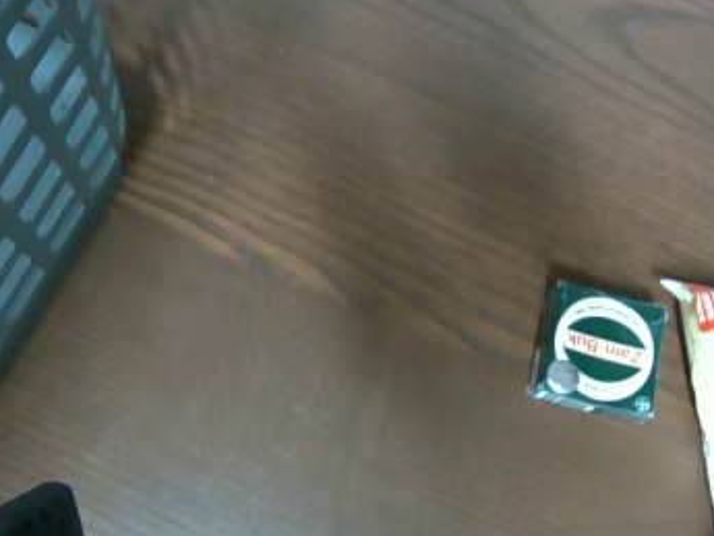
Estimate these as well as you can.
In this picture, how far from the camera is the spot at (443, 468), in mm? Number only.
352

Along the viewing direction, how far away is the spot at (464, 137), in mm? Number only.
414

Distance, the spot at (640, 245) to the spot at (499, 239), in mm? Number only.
87

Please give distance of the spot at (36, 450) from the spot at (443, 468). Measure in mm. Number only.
208

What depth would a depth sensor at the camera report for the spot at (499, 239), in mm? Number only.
394

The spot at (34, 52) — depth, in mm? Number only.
238

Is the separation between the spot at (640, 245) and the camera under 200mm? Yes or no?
no

